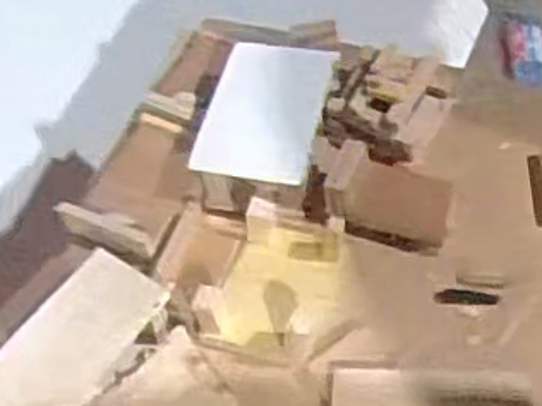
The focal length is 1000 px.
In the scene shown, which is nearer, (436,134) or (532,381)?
(532,381)

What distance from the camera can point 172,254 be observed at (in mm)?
757

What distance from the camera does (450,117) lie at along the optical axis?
2.709ft

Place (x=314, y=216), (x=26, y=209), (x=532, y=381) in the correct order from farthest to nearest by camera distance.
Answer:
(x=26, y=209) > (x=314, y=216) > (x=532, y=381)

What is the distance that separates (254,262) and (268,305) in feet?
0.124

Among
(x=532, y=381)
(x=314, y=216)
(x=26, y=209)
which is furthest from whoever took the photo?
(x=26, y=209)

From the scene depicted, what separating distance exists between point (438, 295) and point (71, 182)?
59.0 centimetres

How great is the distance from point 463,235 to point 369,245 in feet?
0.240

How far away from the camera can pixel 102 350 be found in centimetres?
69.9

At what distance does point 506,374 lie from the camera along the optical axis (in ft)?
2.240

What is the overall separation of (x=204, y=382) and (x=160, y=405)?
3.4 centimetres

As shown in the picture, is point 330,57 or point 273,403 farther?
point 330,57

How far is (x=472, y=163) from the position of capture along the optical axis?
2.651 feet

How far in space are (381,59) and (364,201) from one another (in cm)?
12.4

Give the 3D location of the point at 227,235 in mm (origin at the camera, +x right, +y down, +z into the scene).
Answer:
(-33, 25, 761)

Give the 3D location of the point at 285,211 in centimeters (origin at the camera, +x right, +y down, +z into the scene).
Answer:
(1.1, 0.7, 75.9)

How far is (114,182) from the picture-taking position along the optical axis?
2.635ft

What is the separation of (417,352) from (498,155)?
0.652ft

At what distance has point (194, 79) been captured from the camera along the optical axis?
889mm

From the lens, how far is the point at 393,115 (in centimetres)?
77.2

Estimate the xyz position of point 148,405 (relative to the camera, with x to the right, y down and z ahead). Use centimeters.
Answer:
(-8.2, 13.7, 68.3)

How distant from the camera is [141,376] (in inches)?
27.17
